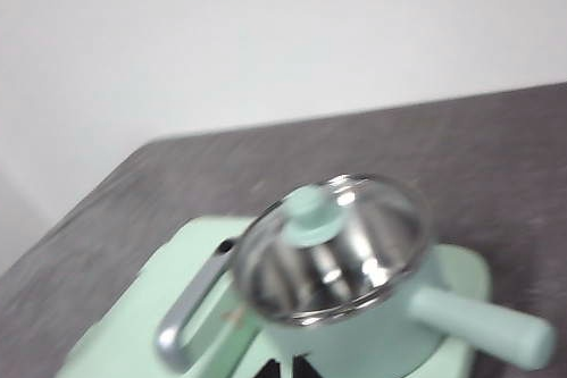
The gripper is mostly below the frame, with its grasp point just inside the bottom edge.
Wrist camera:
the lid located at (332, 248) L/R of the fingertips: right
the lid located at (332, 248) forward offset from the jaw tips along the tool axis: 0.261 m
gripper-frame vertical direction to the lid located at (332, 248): down
